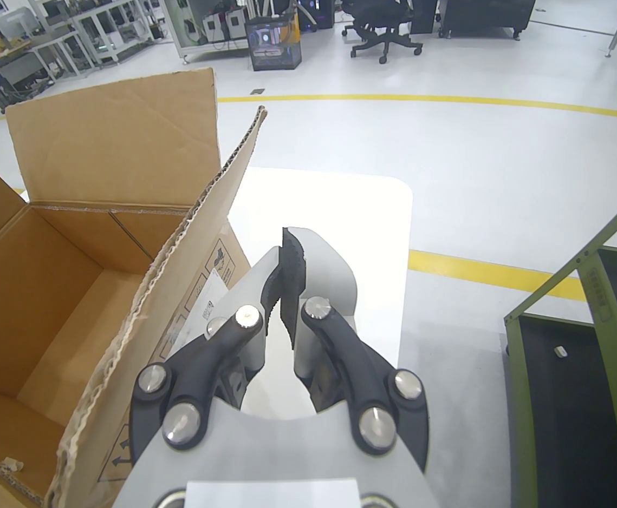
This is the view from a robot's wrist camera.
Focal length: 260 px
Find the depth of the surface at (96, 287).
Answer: approximately 39.3 centimeters
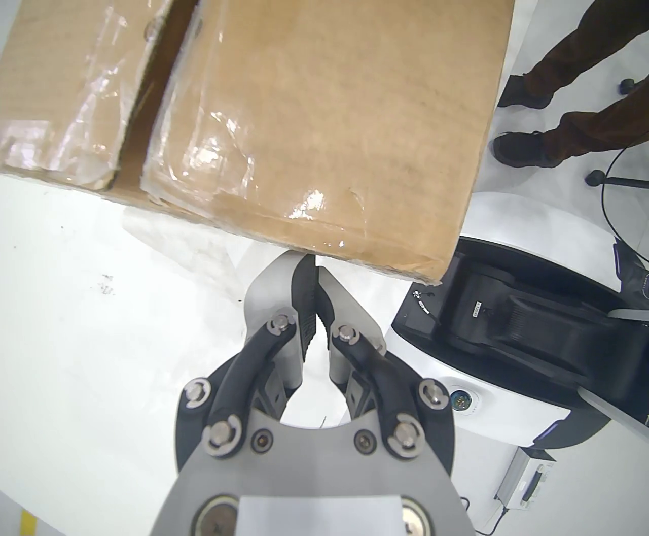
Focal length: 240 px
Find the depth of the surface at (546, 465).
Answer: approximately 82.1 centimeters
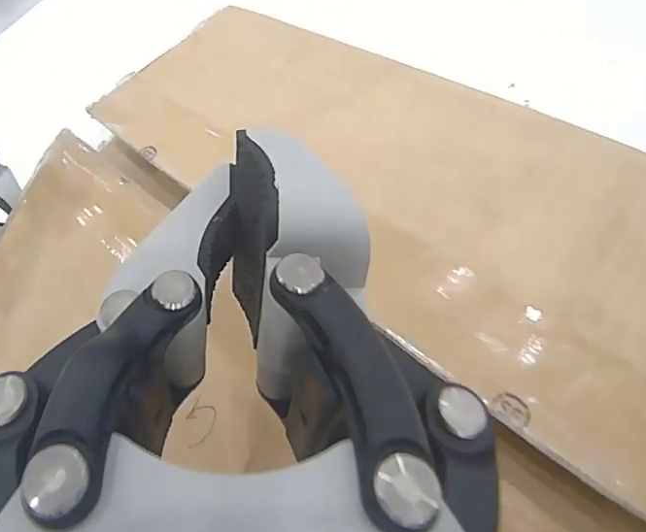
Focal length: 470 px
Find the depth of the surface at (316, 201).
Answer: approximately 9.8 centimeters
